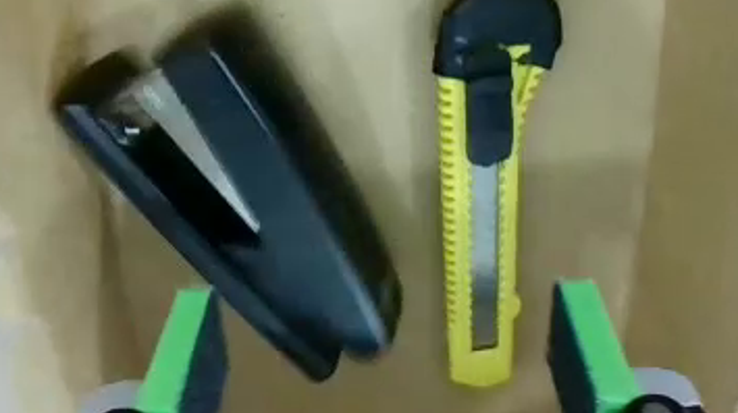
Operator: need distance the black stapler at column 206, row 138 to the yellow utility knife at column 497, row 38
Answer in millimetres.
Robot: 84 mm
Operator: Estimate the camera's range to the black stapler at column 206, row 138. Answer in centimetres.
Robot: 19.6 cm
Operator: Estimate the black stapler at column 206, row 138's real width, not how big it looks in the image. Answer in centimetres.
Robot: 5.4 cm
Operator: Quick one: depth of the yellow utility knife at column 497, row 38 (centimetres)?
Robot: 20.9 cm
